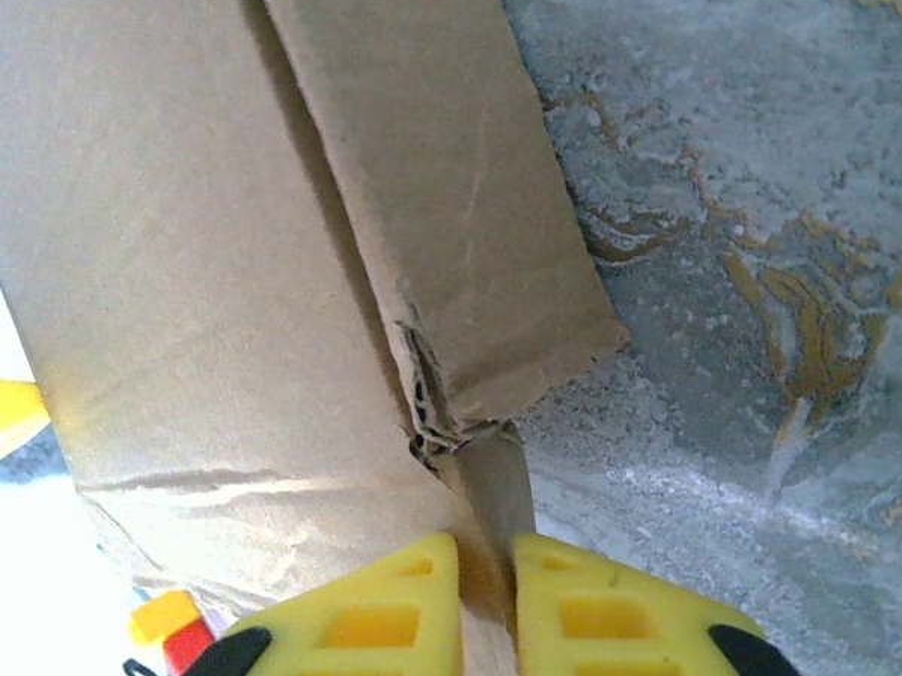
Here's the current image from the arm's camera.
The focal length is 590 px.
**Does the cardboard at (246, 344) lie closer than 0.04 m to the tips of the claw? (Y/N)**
N.

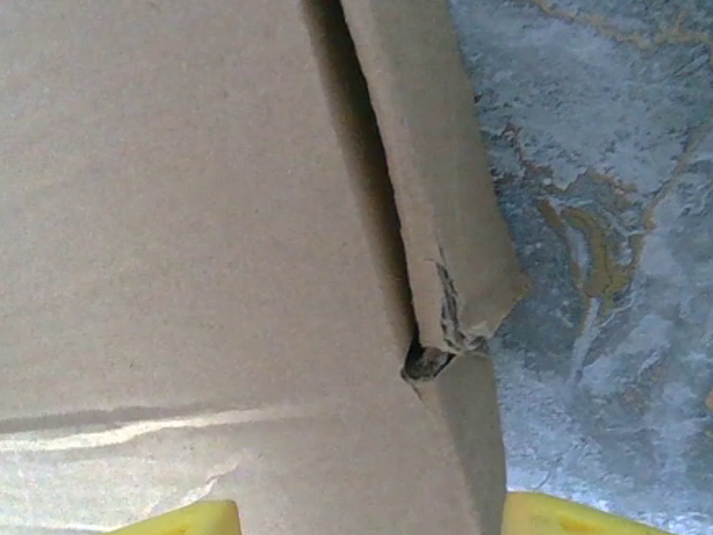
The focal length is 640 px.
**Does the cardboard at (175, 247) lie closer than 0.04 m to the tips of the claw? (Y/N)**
N.

